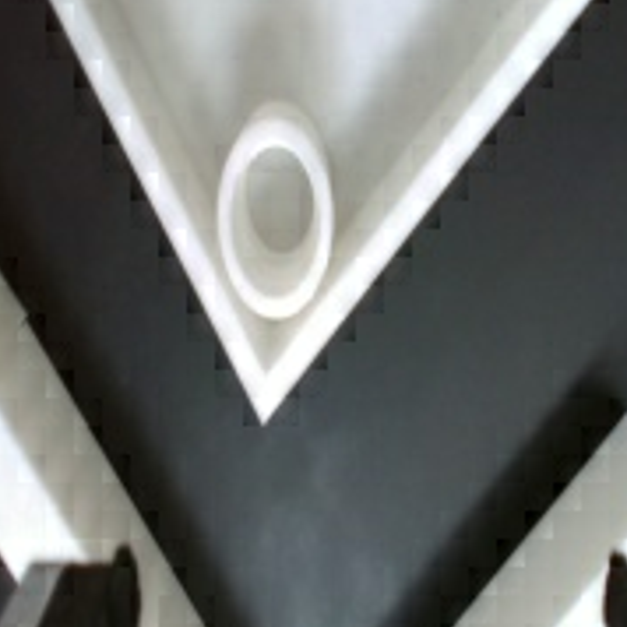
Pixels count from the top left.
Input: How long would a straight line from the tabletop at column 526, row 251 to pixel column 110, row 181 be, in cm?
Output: about 13.9 cm
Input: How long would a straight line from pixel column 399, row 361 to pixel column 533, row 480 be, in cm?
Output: about 5.8 cm
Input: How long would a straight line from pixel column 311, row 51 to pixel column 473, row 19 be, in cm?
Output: about 5.1 cm
